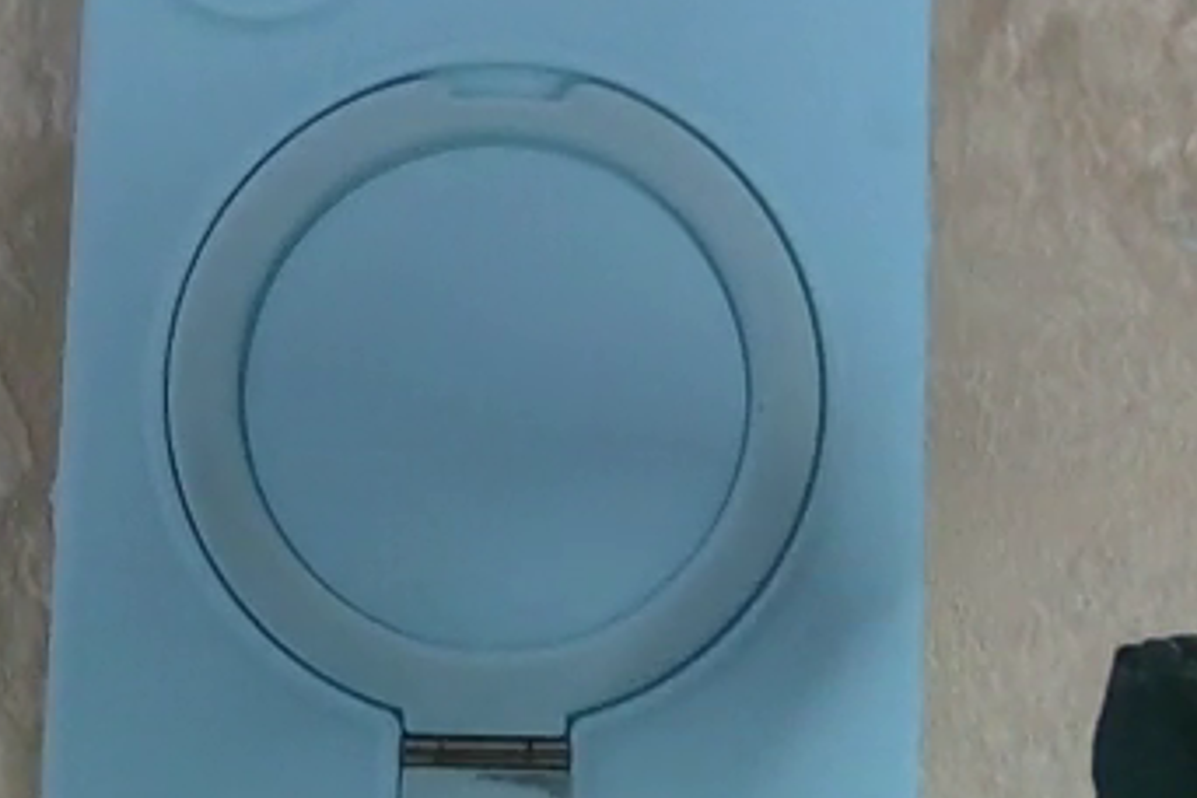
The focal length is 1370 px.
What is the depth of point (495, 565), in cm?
11.7
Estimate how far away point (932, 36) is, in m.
0.132
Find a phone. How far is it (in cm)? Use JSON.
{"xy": [484, 722], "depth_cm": 11.6}
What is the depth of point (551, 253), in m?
0.119
